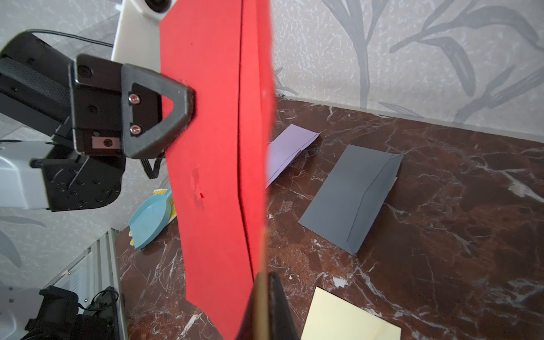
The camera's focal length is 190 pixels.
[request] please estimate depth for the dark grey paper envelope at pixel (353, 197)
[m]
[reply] Around 0.372m.
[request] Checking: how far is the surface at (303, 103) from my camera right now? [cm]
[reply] I'd estimate 64.9cm.
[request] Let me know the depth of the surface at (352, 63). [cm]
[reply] About 49.1cm from the camera.
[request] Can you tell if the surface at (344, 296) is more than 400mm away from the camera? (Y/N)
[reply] N
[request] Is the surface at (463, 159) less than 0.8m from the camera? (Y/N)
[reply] Y
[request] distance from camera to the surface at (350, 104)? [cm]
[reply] Around 57.5cm.
